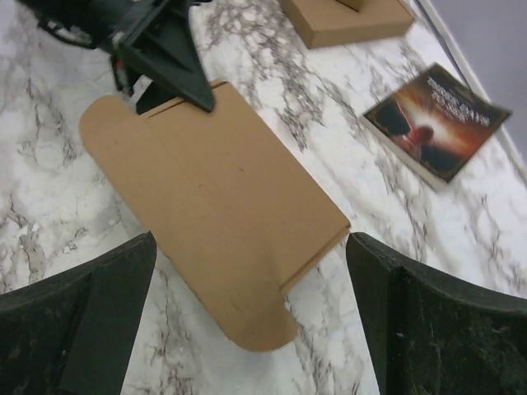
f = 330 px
State whether the plain brown cardboard box at (324, 22) appears to the right or left of the fingertips in the image. Answer: right
To reach the book, which way would the plain brown cardboard box at (324, 22) need to slide across the image, right or left? Answer: right
The plain brown cardboard box at (324, 22) won't move. To reach it, does the book go up or down in the image? Answer: up
